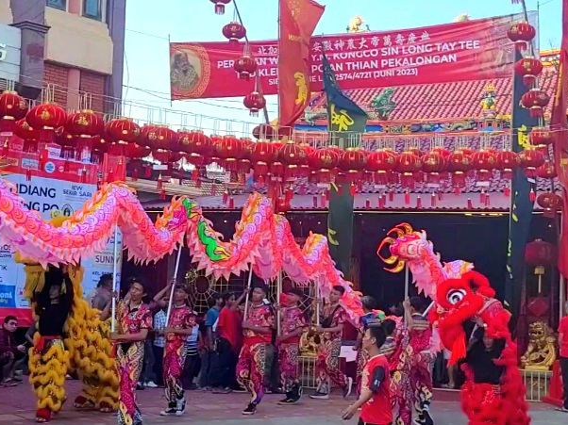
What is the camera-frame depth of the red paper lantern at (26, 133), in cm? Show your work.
Edges: (19, 119), (35, 152)
True size across the view ≈ 40.1 cm
Size in pixels = √((35 − 19)² + (152 − 119)²) = 37 px
Focal length ≈ 840 px
Depth = focal length × true size / size in pixels = 840 × 40.1 / 37 = 910.4 cm
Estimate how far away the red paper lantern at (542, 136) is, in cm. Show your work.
Edges: (528, 137), (552, 137)
True size across the view ≈ 32.6 cm
Size in pixels = 552 − 528 = 24 px
Depth = focal length × true size / size in pixels = 840 × 32.6 / 24 = 1141.0 cm
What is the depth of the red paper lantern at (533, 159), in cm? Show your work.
Edges: (519, 158), (544, 158)
True size across the view ≈ 35.6 cm
Size in pixels = 544 − 519 = 25 px
Depth = focal length × true size / size in pixels = 840 × 35.6 / 25 = 1196.2 cm
